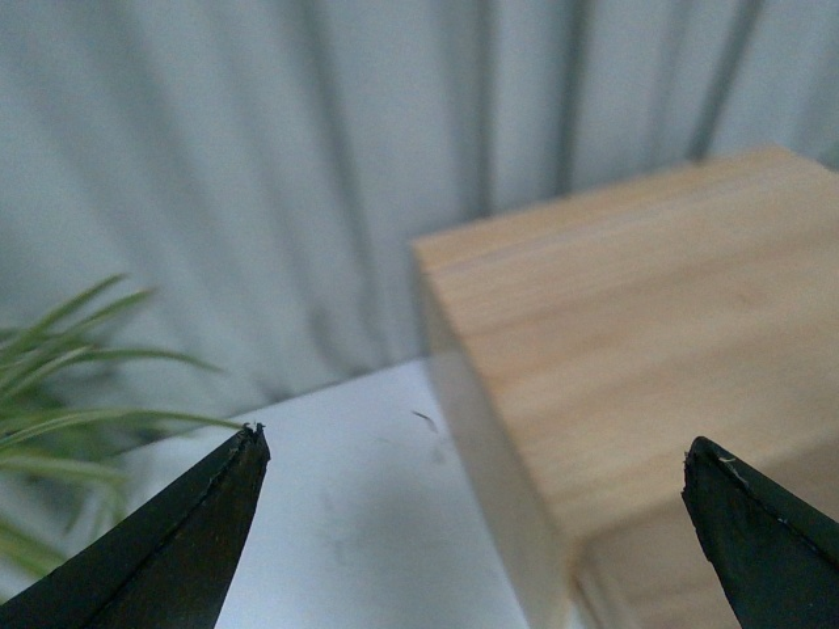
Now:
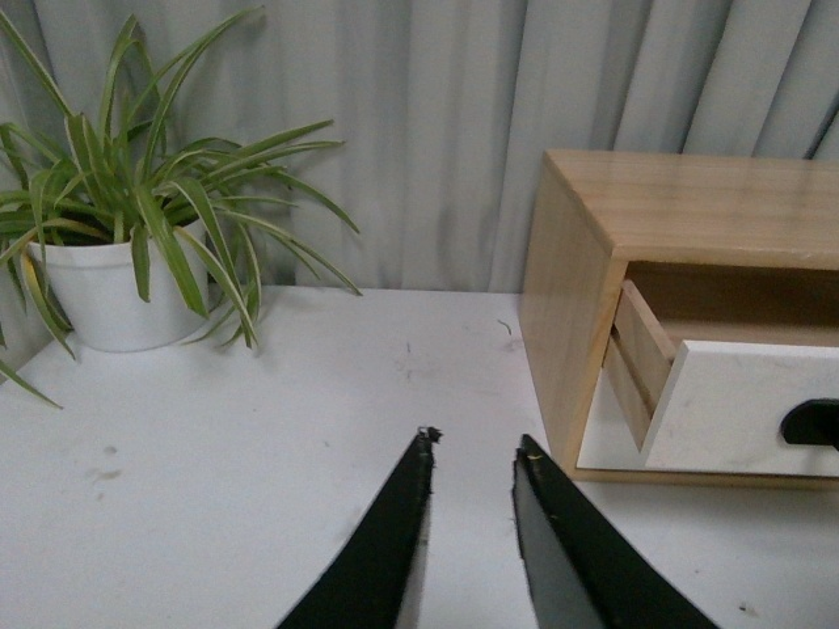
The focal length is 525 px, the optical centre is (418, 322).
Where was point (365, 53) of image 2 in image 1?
[127, 179]
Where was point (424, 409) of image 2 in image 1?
[370, 605]
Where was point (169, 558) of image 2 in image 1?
out of view
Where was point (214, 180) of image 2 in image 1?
out of view
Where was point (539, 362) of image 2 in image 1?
[481, 494]
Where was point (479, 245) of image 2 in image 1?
[365, 331]
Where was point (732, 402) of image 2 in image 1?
out of view
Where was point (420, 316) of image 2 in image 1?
[325, 440]
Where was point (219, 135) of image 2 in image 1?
out of view
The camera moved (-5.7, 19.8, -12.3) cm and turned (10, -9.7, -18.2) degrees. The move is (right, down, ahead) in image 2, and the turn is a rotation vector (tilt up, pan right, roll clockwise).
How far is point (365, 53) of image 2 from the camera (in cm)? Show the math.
Same point in image 1: (127, 179)
Lens distortion: small
Without the rotation = (127, 179) rotated by (-10, 9.7, 18.2) degrees = (280, 218)
Disparity in y = 218 − 53 = 165 px
Pixels from centre = 218 − 322 = -104 px
Depth = (focal length × move down − pixels from centre × move ahead) / disparity = (525 × 19.8 − (-104) × (-12.3)) / 165 = (10395 − 1279.2) / 165 = 9115.8 / 165 = 55.2 cm
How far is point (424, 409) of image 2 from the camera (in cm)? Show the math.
Same point in image 1: (370, 605)
Lens distortion: small
Without the rotation = (370, 605) rotated by (-10, 9.7, 18.2) degrees = (347, 710)
Disparity in y = 710 − 409 = 301 px
Pixels from centre = 710 − 322 = 388 px
Depth = (focal length × move down − pixels from centre × move ahead) / disparity = (525 × 19.8 − 388 × (-12.3)) / 301 = (10395 − (-4772.4)) / 301 = 15167.4 / 301 = 50.4 cm
